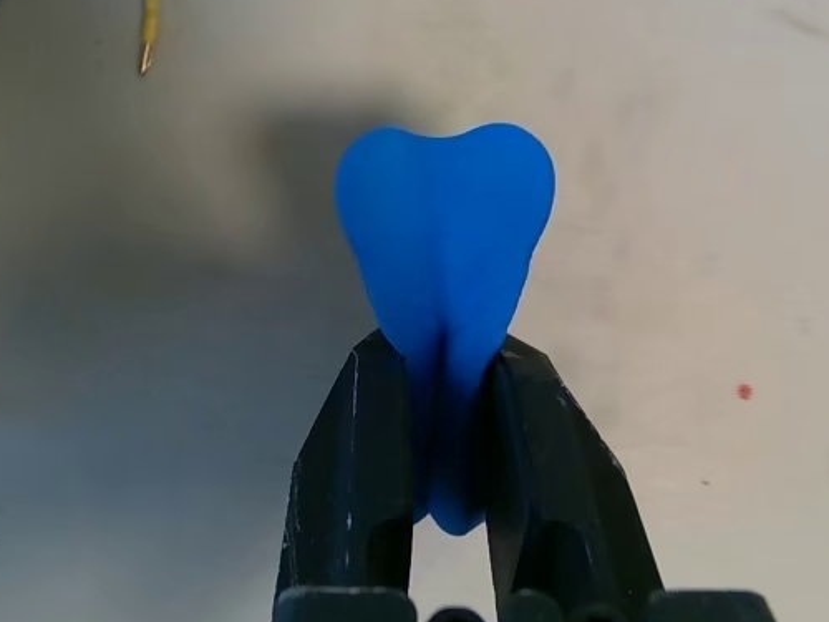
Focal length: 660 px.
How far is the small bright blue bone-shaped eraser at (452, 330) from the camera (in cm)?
11.3
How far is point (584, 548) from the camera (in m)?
0.078
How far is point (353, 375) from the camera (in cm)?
10.2
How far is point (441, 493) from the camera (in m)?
0.113
